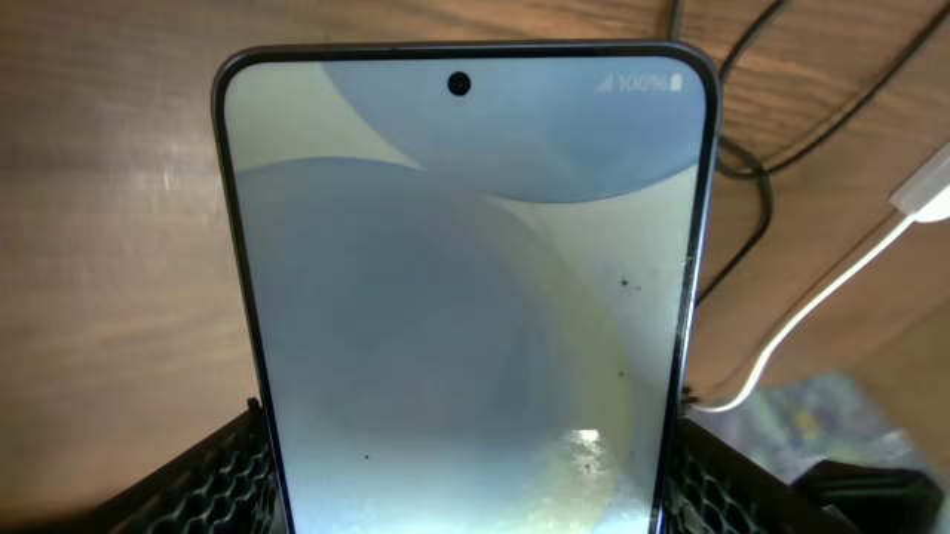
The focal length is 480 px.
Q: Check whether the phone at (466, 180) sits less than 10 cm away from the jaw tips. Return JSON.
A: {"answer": true}
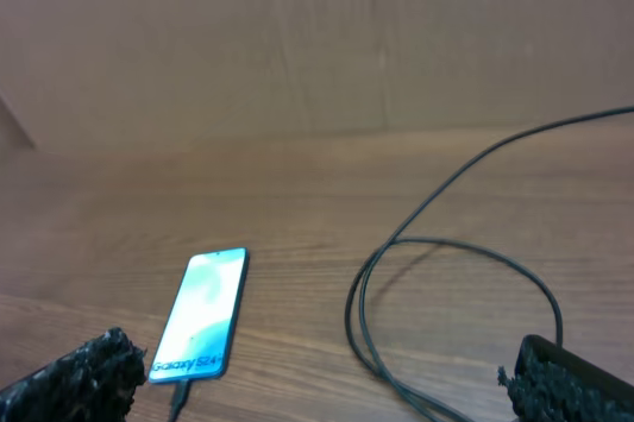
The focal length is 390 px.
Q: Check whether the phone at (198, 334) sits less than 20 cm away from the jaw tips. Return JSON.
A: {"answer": false}
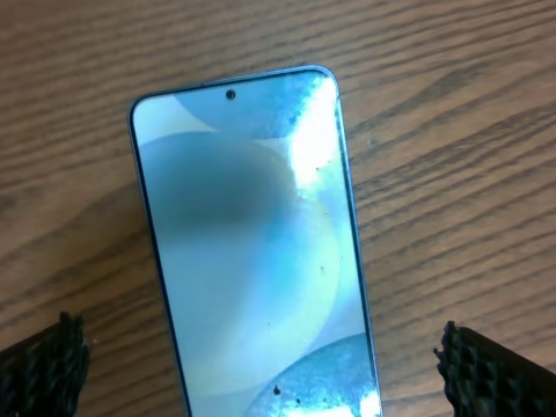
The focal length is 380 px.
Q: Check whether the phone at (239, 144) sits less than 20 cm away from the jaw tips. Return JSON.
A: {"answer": true}
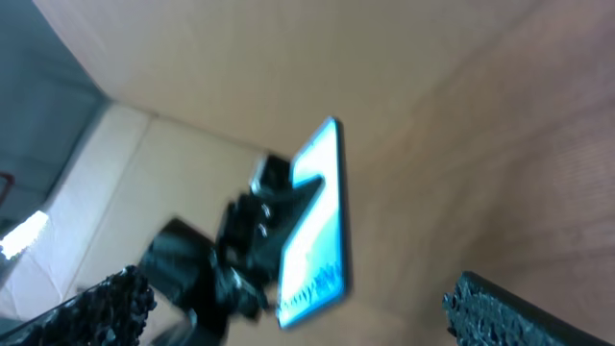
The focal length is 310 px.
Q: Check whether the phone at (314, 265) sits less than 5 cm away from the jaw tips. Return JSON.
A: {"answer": false}
